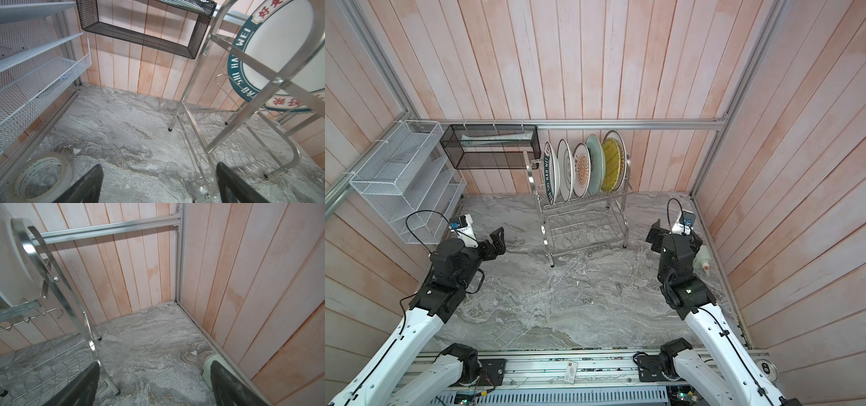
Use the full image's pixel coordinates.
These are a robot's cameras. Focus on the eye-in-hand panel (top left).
[INFO] lateral gap from the gripper to the tape roll near (x=40, y=175): Left: 29.0 centimetres.
[INFO] the tape roll near (x=40, y=175) approach depth from the gripper tips: 11.9 centimetres.
[INFO] Camera frame vertical offset sign from the gripper's centerline for the tape roll near (x=40, y=175): Down.
